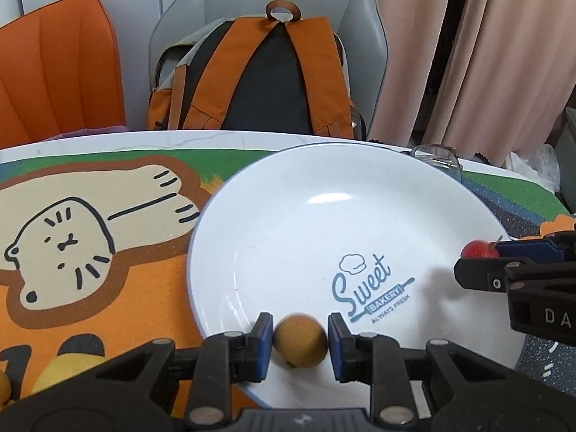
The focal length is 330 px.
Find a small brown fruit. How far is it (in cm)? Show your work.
Position in the image: (300, 340)
Opposite edges: (300, 314), (300, 368)
Span in pixels = 368 − 314 = 54 px
Physical span ≈ 2.6 cm
Depth = focal length × physical span / span in pixels = 330 × 2.6 / 54 = 15.9 cm
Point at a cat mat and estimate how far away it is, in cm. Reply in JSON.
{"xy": [130, 301], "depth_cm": 18.9}
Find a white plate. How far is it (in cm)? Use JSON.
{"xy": [305, 223], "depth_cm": 22.6}
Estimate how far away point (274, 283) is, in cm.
19.6
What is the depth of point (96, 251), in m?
0.210
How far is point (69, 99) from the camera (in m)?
0.655
